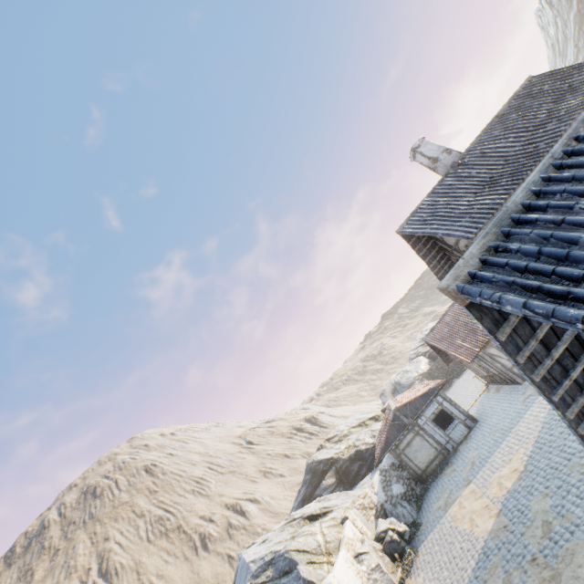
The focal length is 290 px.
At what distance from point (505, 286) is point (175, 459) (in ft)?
259

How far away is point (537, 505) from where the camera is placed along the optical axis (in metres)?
10.1

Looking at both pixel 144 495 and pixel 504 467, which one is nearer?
pixel 504 467

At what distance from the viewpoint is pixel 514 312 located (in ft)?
8.29

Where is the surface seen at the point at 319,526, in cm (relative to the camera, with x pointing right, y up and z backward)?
(167, -1407, -1748)

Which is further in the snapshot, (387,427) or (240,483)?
(240,483)

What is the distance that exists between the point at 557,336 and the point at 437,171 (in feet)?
46.5

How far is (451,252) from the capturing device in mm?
14156

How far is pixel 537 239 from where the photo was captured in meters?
2.73

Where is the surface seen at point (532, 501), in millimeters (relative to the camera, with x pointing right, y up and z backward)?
(8620, -7508, -10469)

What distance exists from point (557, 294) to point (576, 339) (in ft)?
6.39

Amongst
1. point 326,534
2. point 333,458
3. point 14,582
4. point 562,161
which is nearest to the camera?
point 562,161

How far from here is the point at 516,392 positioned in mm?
18203

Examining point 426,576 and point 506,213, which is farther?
point 426,576

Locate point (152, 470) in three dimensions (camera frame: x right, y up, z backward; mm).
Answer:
(-29979, -38432, -62906)

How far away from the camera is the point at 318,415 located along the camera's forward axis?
65.9 m

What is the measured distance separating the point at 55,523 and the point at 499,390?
283 ft

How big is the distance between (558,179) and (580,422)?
125 inches

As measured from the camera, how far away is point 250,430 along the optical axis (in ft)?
237

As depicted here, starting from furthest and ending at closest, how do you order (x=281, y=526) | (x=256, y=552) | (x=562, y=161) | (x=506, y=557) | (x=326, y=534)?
(x=281, y=526) → (x=256, y=552) → (x=326, y=534) → (x=506, y=557) → (x=562, y=161)

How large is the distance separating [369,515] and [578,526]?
485 inches

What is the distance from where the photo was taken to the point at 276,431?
6825 cm

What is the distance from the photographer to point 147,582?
38.8 meters
